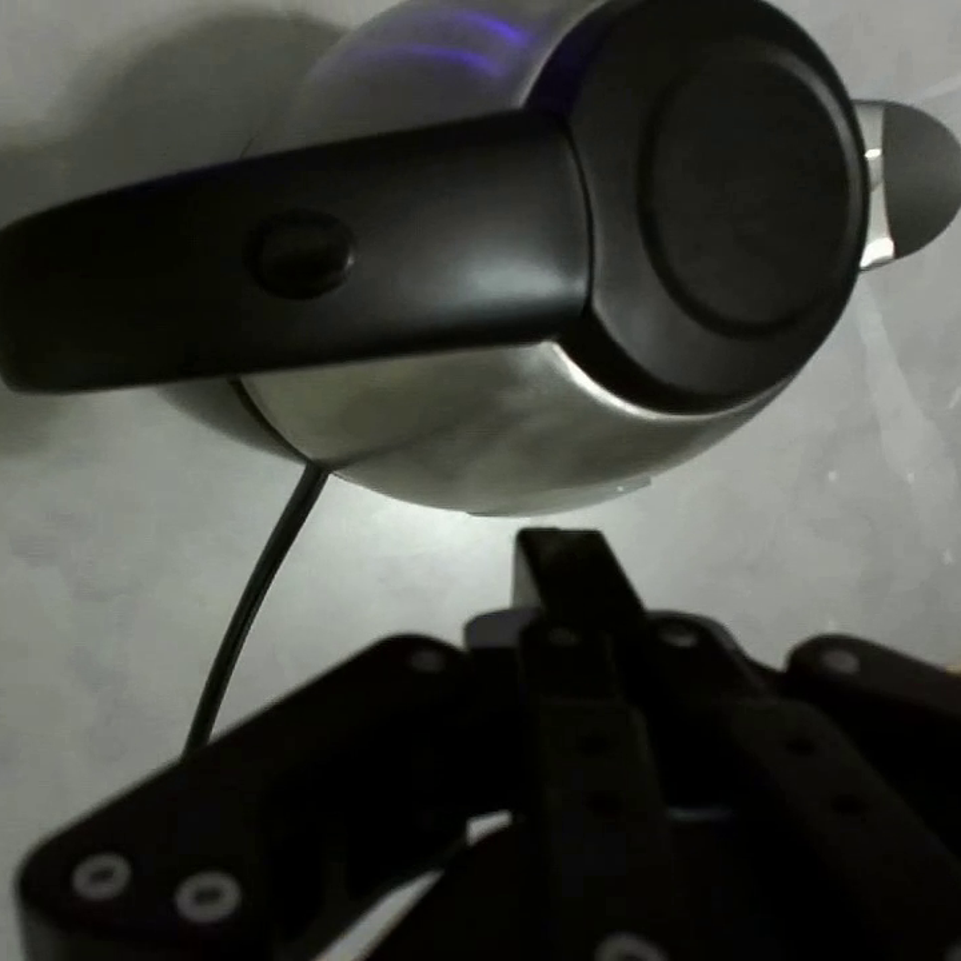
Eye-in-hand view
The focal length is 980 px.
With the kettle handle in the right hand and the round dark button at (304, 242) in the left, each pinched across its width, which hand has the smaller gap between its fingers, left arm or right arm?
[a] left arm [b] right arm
[a]
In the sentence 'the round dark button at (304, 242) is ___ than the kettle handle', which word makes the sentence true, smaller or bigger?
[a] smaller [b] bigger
[a]
